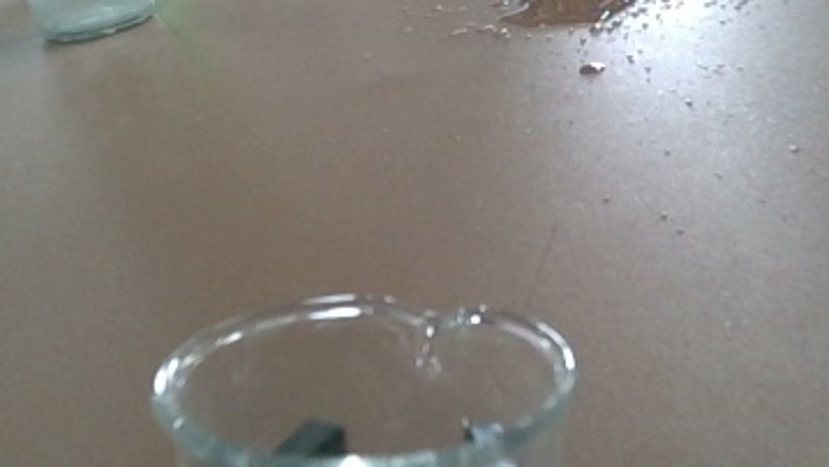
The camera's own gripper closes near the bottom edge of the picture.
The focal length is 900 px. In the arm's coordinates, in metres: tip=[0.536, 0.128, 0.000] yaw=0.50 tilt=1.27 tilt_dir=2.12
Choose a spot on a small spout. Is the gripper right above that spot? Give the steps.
Small spout: at (462, 322)
Where the gripper would land: (413, 463)
Error right in the picture ≈ 0.010 m
Error up in the picture ≈ 0.031 m
Picture right, in the arm's axes = (cos(yaw), sin(yaw)) = (cos(0.50), sin(0.50)) = (0.878, 0.479)
Picture up, in the arm's axes = (-sin(yaw), cos(yaw)) = (-0.479, 0.878)
Move = error right × picture right + error up × picture up = 0.010 × (0.878, 0.479) + 0.031 × (-0.479, 0.878) = (-0.006, 0.032) m
Goal = tip + move = (0.536, 0.128) + (-0.006, 0.032) = (0.530, 0.160) m
Distance to move = √((-0.006)² + 0.032²) = 0.033 m
Lined up (within 0.02 m)? 0.033 ≥ 0.02, so no
